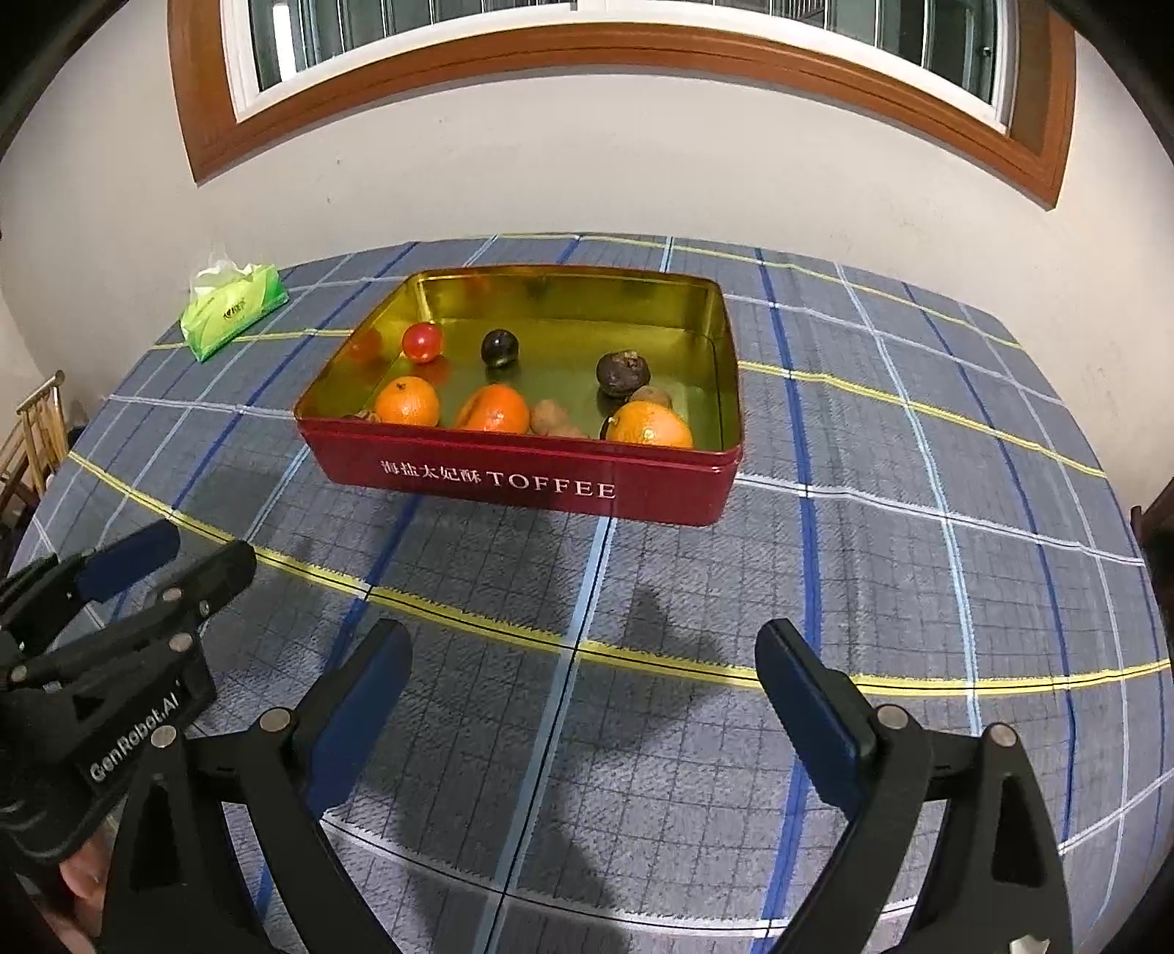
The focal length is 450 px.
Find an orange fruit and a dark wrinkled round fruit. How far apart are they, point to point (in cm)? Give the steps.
Orange fruit: at (642, 422), depth: about 19.2 cm
Dark wrinkled round fruit: at (499, 346), depth: about 28.9 cm
Gap across the image: about 10.8 cm
Depth gap = 28.9 - 19.2 = 9.7 cm
Distance = sqrt(gap across the image^2 + depth gap^2) = sqrt(10.8^2 + 9.7^2) = 14.5 cm
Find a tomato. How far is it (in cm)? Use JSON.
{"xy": [422, 343], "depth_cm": 29.6}
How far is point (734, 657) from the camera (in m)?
0.179
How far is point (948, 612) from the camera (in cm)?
18.0
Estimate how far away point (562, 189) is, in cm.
53.4
